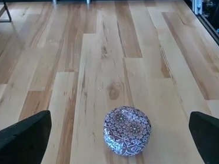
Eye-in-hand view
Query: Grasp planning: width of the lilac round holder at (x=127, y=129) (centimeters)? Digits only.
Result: 6.0
